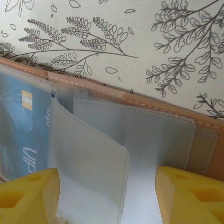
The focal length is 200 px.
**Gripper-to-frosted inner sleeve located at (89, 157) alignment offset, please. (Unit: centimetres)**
left 0.9 centimeters, up 0.4 centimeters

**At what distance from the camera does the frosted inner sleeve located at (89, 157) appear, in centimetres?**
around 9.9 centimeters

